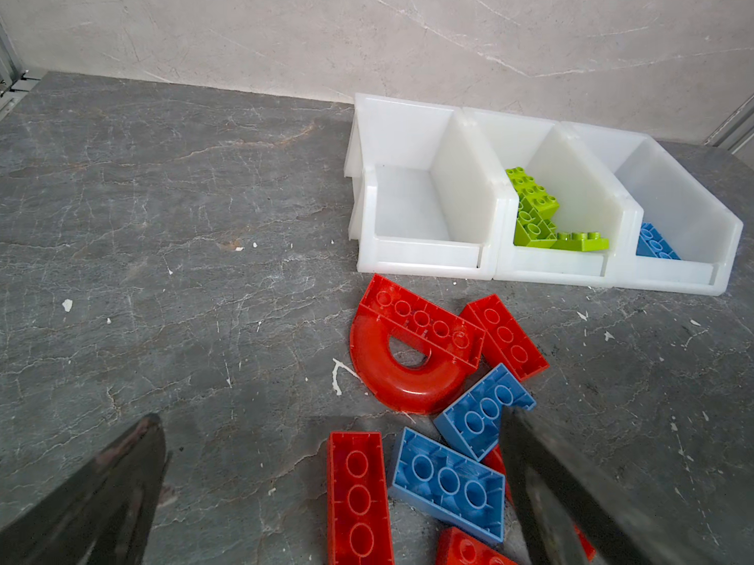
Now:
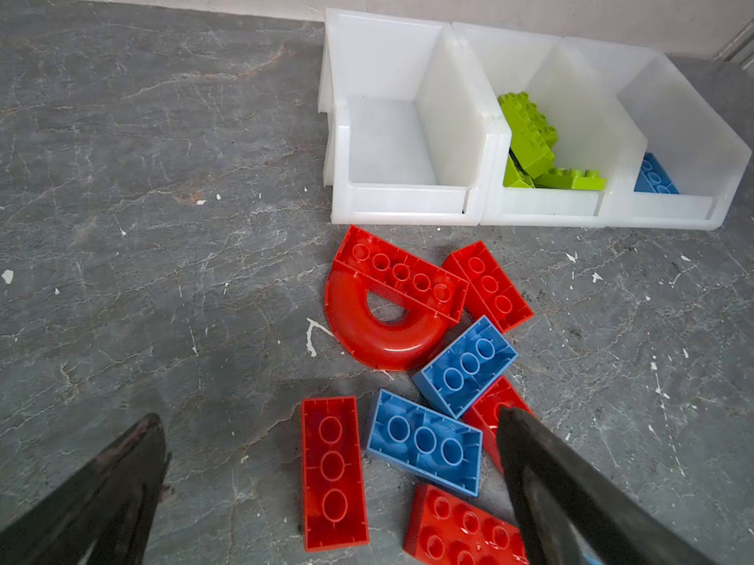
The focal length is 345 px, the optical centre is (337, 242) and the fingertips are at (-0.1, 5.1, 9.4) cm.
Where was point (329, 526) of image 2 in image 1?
[356, 561]
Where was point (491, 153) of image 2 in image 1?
[501, 215]
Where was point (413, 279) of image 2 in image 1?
[433, 325]
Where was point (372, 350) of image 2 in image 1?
[395, 392]
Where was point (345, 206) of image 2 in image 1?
[370, 256]
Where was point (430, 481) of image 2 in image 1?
[455, 525]
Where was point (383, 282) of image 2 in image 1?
[404, 327]
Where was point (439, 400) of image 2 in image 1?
[461, 442]
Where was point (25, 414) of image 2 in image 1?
[72, 432]
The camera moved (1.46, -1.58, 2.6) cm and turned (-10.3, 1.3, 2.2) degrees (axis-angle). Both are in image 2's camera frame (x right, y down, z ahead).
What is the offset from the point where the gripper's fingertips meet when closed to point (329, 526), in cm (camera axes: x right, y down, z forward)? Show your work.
Same point in image 1: (356, 561)
Lens distortion: small
With the camera's turn undone = (356, 561) rotated by (10.3, -1.3, -2.2) degrees = (356, 460)
Shift in y = 460 - 526 = -66 px
Pixels from centre = 460 - 242 = 218 px
Depth = (focal length * move down - pixels from centre * move ahead) / shift = (345 * (-1.58) - 218 * 2.6) / (-66) = (-545.1 - 566.8) / (-66) = -1111.9 / (-66) = 16.8 cm
Right of the camera: about -0.4 cm
Down from the camera: about 13.0 cm
Offset = (right, down, depth) - fingertips = (-0.4, 13.0, 16.8) - (-0.1, 5.1, 9.4) = (-0.3, 7.9, 7.4) cm
If I closed now, would that point be between the fingertips? no
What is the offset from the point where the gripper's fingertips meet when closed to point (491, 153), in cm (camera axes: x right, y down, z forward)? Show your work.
Same point in image 1: (501, 215)
Lens distortion: small
With the camera's turn undone = (501, 215) rotated by (10.3, -1.3, -2.2) degrees = (494, 145)
Shift in y = 145 - 153 = -8 px, too small to triangulate
Depth by eye: about 25.6 cm
Right of the camera: about 11.5 cm
Down from the camera: about -6.1 cm
Offset = (right, down, depth) - fingertips = (11.5, -6.1, 25.6) - (-0.1, 5.1, 9.4) = (11.6, -11.2, 16.2) cm
If I closed now, would that point be between the fingertips? no
